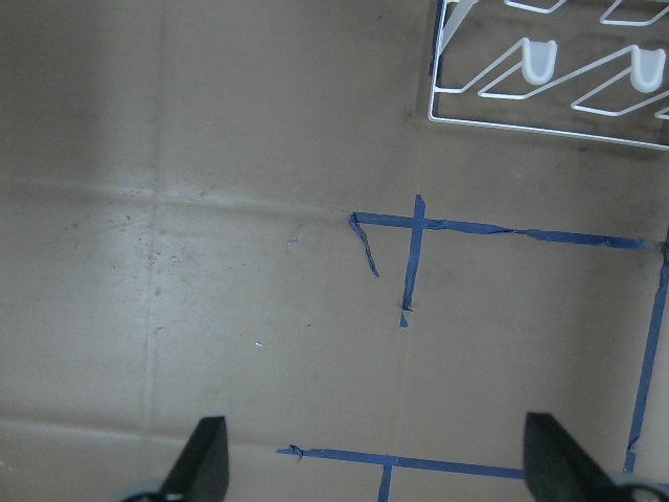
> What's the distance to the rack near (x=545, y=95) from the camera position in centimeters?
about 44.3 cm
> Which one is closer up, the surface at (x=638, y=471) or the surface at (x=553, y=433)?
the surface at (x=553, y=433)
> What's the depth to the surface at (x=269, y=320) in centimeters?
about 47.3 cm
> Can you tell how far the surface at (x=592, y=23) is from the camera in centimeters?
about 43.5 cm
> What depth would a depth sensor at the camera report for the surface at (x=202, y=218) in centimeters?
about 46.3 cm
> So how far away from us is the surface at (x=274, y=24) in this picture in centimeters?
about 44.1 cm
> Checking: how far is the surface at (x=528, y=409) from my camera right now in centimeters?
about 47.9 cm
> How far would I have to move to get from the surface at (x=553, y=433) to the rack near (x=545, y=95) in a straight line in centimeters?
about 38.9 cm
